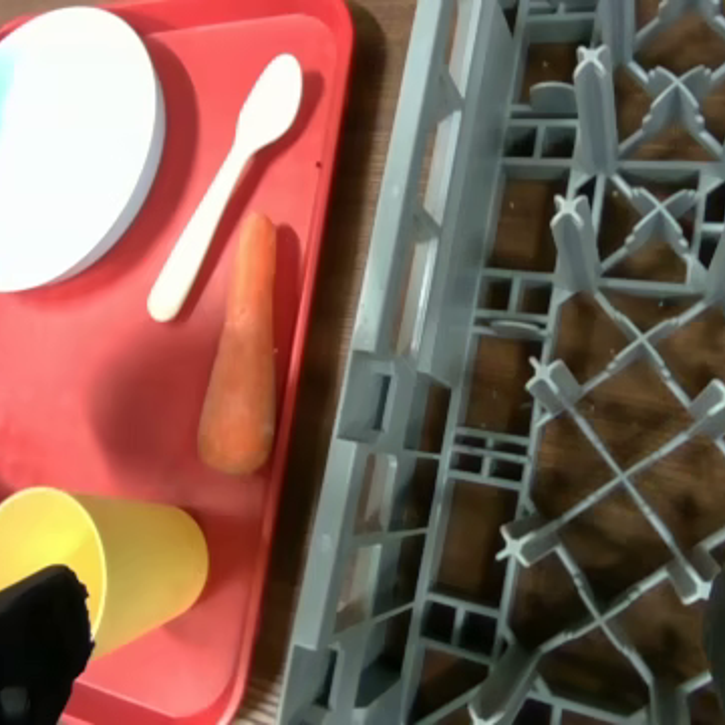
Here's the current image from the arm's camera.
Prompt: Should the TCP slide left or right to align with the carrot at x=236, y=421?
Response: left

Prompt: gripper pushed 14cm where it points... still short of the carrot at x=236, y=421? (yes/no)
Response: yes

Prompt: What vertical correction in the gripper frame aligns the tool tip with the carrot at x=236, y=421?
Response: 7.8cm down

